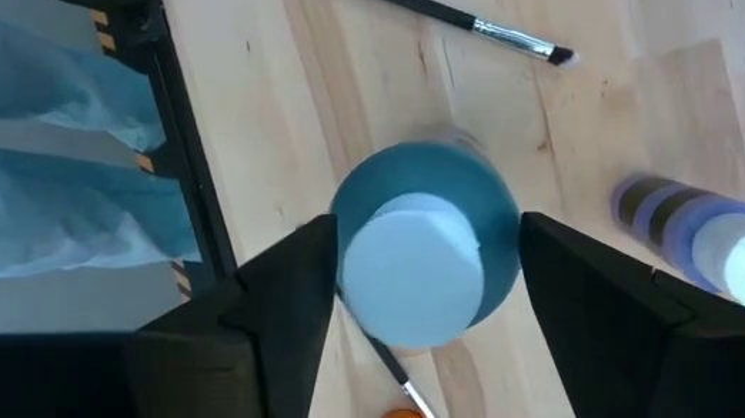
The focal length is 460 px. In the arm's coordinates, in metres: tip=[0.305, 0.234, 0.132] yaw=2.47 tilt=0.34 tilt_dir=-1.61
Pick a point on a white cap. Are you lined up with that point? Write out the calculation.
White cap: at (411, 267)
Spot straight below the gripper: (440, 235)
Gap right in the picture ≈ -0.002 m
Gap up in the picture ≈ 0.000 m
Picture right, in the arm's axes = (cos(yaw), sin(yaw)) = (cos(2.47), sin(2.47)) = (-0.783, 0.622)
Picture up, in the arm's axes = (-sin(yaw), cos(yaw)) = (-0.622, -0.783)
Move = gap right × picture right + gap up × picture up = -0.002 × (-0.783, 0.622) + 0.000 × (-0.622, -0.783) = (0.002, -0.001) m
Target = tip + move = (0.305, 0.234) + (0.002, -0.001) = (0.307, 0.233) m
Length of the move = √(0.002² + (-0.001)²) = 0.002 m
Lined up (within 0.02 m)? 0.002 < 0.02, so yes
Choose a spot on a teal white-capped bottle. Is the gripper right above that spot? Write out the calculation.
Teal white-capped bottle: at (426, 240)
Spot straight below the gripper: (440, 235)
Gap right in the picture ≈ 0.000 m
Gap up in the picture ≈ 0.004 m
Picture right, in the arm's axes = (cos(yaw), sin(yaw)) = (cos(2.47), sin(2.47)) = (-0.783, 0.622)
Picture up, in the arm's axes = (-sin(yaw), cos(yaw)) = (-0.622, -0.783)
Move = gap right × picture right + gap up × picture up = 0.000 × (-0.783, 0.622) + 0.004 × (-0.622, -0.783) = (-0.002, -0.003) m
Target = tip + move = (0.305, 0.234) + (-0.002, -0.003) = (0.303, 0.231) m
Length of the move = √((-0.002)² + (-0.003)²) = 0.004 m
Lined up (within 0.02 m)? 0.004 < 0.02, so yes
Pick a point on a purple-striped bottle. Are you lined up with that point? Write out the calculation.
Purple-striped bottle: at (720, 240)
Spot straight below the gripper: (440, 235)
Gap right in the picture ≈ 0.083 m
Gap up in the picture ≈ -0.012 m
Picture right, in the arm's axes = (cos(yaw), sin(yaw)) = (cos(2.47), sin(2.47)) = (-0.783, 0.622)
Picture up, in the arm's axes = (-sin(yaw), cos(yaw)) = (-0.622, -0.783)
Move = gap right × picture right + gap up × picture up = 0.083 × (-0.783, 0.622) + (-0.012) × (-0.622, -0.783) = (-0.058, 0.061) m
Target = tip + move = (0.305, 0.234) + (-0.058, 0.061) = (0.247, 0.295) m
Length of the move = √((-0.058)² + 0.061²) = 0.084 m
Lined up (within 0.02 m)? 0.084 ≥ 0.02, so no
